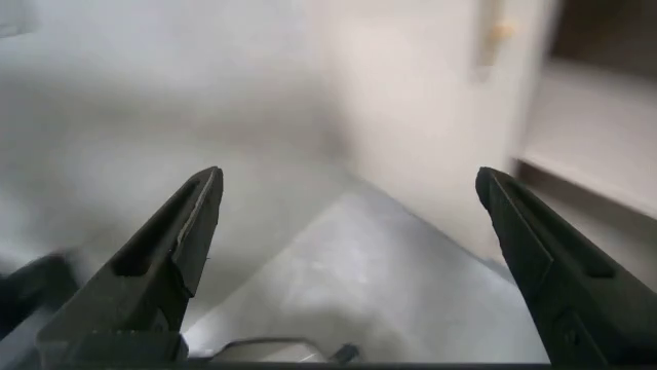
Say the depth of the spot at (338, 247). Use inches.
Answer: 36.5 inches
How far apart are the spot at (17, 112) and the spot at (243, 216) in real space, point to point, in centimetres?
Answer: 44.9 centimetres
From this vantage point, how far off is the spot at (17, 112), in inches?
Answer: 18.8 inches
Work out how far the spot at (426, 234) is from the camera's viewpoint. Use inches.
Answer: 34.8 inches
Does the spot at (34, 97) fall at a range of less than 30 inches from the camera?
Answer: yep
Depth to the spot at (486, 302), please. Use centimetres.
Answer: 75.3 centimetres
